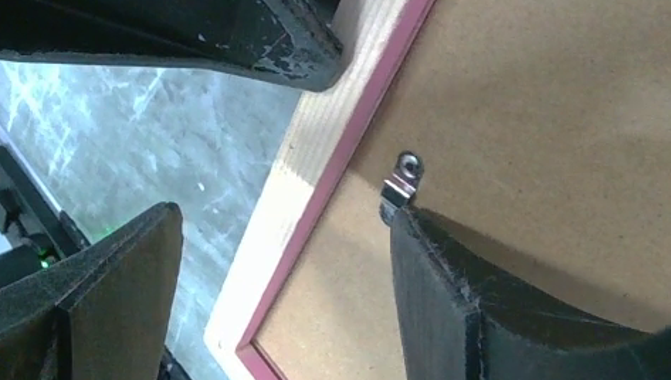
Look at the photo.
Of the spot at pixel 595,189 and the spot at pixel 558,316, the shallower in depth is the spot at pixel 558,316.
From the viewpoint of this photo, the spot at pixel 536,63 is 12 centimeters away.
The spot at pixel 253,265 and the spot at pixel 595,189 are 11 centimeters apart.
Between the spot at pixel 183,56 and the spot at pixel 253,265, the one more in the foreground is the spot at pixel 183,56.
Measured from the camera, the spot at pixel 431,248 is 11 centimeters away.
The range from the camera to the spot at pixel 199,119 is 22 centimeters.
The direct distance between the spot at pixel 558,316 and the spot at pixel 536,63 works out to 6 centimeters.
